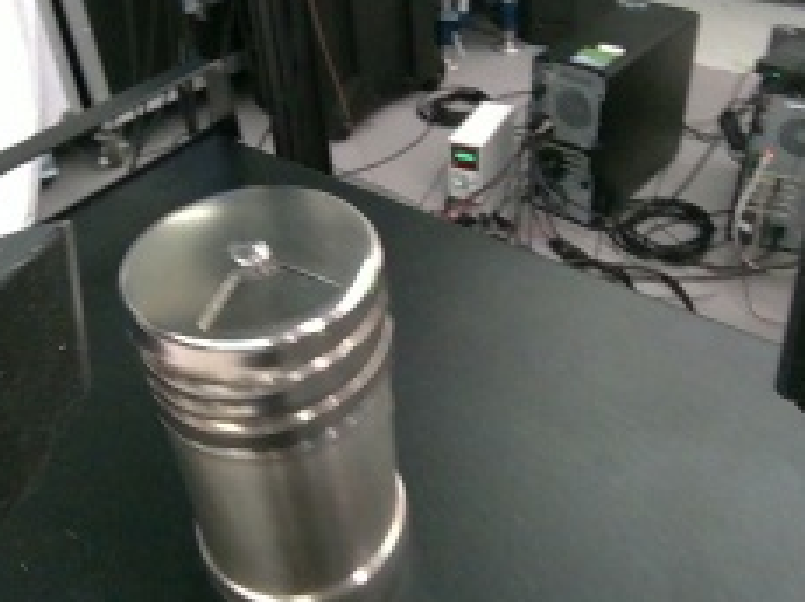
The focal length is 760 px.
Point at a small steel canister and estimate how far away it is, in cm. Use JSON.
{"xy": [253, 281], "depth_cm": 11.3}
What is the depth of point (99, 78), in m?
1.875
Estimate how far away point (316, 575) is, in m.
0.135
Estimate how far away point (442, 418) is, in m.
0.187
